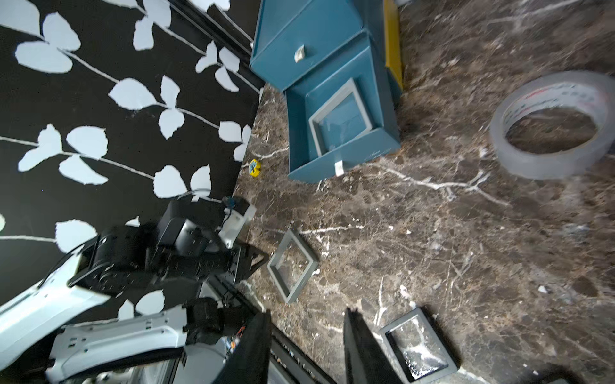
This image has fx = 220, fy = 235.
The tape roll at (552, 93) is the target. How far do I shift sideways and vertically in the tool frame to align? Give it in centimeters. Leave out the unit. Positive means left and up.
(-28.1, 7.7)
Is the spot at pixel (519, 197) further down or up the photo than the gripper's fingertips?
up
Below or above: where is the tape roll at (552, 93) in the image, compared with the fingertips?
above
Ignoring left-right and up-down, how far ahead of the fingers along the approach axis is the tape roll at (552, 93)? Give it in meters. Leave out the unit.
0.209
